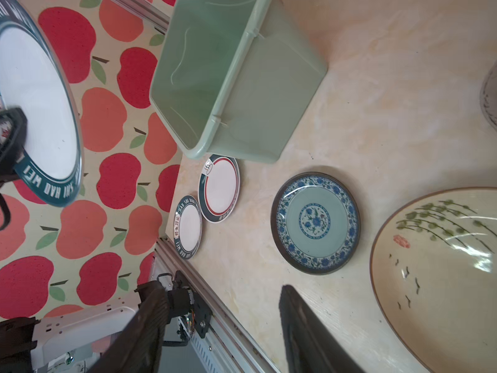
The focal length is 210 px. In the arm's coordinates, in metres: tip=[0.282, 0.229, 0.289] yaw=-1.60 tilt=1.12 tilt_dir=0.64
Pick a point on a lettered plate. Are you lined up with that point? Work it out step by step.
Lettered plate: pixel (17, 75)
Spot straight below the gripper: (389, 267)
Offset right in the picture ≈ -0.165 m
Offset up in the picture ≈ 0.168 m
Picture right, in the arm's axes = (cos(yaw), sin(yaw)) = (cos(-1.60), sin(-1.60)) = (-0.029, -1.000)
Picture up, in the arm's axes = (-sin(yaw), cos(yaw)) = (1.000, -0.029)
Move = offset right · picture right + offset up · picture up = -0.165 · (-0.029, -1.000) + 0.168 · (1.000, -0.029) = (0.173, 0.160) m
Target = tip + move = (0.282, 0.229) + (0.173, 0.160) = (0.455, 0.389) m
Length of the move = √(0.173² + 0.160²) = 0.236 m
Lined up (within 0.02 m)? 0.236 ≥ 0.02, so no
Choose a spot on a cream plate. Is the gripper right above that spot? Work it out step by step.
Cream plate: pixel (444, 255)
Spot straight below the gripper: (389, 267)
Offset right in the picture ≈ 0.049 m
Offset up in the picture ≈ 0.012 m
Picture right, in the arm's axes = (cos(yaw), sin(yaw)) = (cos(-1.60), sin(-1.60)) = (-0.029, -1.000)
Picture up, in the arm's axes = (-sin(yaw), cos(yaw)) = (1.000, -0.029)
Move = offset right · picture right + offset up · picture up = 0.049 · (-0.029, -1.000) + 0.012 · (1.000, -0.029) = (0.011, -0.049) m
Target = tip + move = (0.282, 0.229) + (0.011, -0.049) = (0.293, 0.180) m
Length of the move = √(0.011² + (-0.049)²) = 0.050 m
Lined up (within 0.02 m)? 0.050 ≥ 0.02, so no
